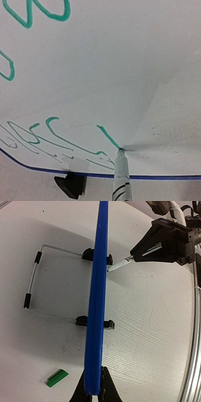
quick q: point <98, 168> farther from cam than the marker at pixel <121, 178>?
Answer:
yes
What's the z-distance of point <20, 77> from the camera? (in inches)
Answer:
4.5
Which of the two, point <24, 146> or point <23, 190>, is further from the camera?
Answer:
point <23, 190>
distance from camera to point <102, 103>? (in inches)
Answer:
4.3
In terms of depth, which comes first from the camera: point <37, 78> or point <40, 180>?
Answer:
point <37, 78>
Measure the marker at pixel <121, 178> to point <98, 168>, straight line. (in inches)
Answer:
2.8
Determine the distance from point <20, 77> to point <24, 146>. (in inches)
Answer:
4.1
